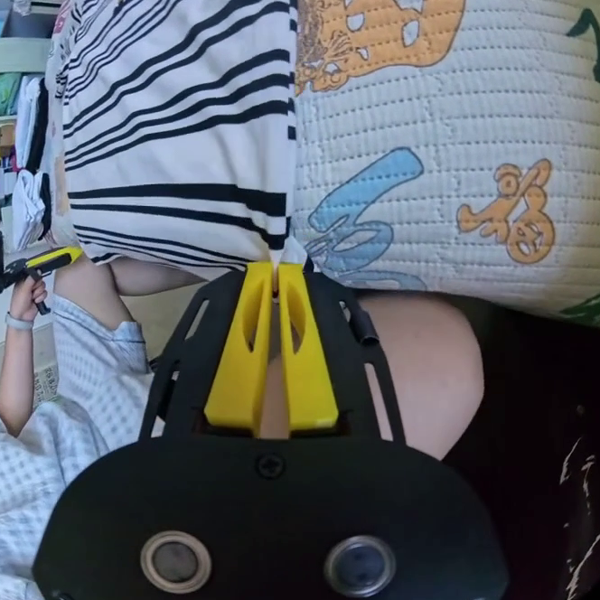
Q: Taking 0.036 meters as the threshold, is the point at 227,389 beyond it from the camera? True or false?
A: True
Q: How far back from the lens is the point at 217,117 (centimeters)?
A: Roughly 15.1 centimeters
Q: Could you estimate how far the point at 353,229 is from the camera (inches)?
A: Roughly 5.9 inches
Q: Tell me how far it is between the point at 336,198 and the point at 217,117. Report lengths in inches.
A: Roughly 4.3 inches
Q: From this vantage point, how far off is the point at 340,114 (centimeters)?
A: Roughly 12.2 centimeters
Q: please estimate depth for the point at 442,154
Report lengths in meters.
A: Roughly 0.108 meters
